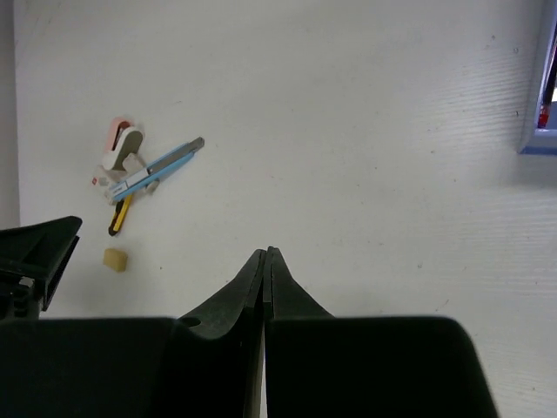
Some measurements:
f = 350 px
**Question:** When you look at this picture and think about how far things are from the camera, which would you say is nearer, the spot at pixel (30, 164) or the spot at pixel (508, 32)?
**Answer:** the spot at pixel (508, 32)

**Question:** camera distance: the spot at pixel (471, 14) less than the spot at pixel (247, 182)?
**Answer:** yes

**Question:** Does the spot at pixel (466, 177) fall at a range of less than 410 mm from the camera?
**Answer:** yes

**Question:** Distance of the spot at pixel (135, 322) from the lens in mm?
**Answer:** ~34 mm

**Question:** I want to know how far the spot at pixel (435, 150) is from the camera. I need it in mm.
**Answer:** ~266 mm

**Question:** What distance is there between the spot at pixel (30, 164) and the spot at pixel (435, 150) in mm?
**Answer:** ~630 mm

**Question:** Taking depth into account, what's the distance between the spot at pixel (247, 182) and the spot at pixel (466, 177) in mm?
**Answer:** ~200 mm

